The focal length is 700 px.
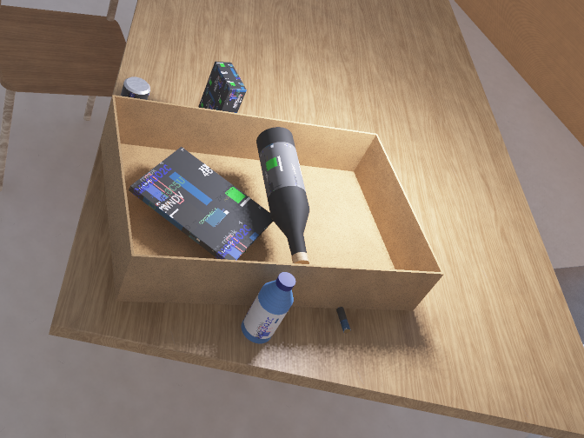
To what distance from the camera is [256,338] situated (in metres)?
1.200

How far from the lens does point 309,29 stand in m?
2.071

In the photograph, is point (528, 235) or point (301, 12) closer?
point (528, 235)

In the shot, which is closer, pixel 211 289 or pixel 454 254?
pixel 211 289

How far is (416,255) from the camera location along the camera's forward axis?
55.65 inches

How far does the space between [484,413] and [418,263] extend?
305 mm

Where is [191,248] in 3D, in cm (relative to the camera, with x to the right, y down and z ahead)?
(-18.8, 5.4, 129.8)

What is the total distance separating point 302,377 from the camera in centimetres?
120.0

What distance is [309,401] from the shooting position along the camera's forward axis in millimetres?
2216

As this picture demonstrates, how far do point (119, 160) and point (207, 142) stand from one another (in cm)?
29.1

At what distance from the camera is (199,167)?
53.79 inches

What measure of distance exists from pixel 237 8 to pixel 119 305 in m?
1.138

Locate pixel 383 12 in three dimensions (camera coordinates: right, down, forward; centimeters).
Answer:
(30.6, -69.0, 235.1)

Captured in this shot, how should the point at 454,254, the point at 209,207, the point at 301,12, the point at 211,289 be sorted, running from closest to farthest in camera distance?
the point at 211,289 < the point at 209,207 < the point at 454,254 < the point at 301,12

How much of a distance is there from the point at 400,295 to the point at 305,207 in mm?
255

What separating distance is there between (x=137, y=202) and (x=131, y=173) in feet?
0.263

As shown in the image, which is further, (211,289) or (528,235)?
(528,235)

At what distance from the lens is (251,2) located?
2055mm

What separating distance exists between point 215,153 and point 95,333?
21.27 inches

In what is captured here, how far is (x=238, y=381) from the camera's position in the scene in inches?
85.26

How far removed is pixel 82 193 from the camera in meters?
2.446

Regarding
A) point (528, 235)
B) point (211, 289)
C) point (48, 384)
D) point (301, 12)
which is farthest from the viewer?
point (301, 12)

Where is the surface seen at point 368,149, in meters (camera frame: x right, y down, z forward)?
(0.176, -0.158, 1.607)
